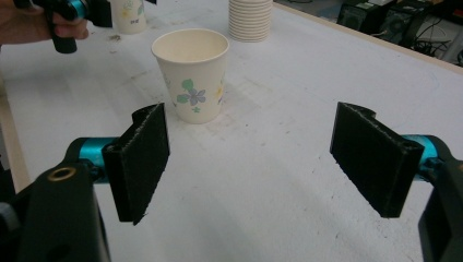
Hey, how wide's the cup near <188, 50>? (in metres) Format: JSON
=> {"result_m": 0.062}
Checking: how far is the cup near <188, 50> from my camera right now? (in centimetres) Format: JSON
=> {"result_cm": 25.4}
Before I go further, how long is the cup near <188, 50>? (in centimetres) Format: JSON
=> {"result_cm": 9.4}
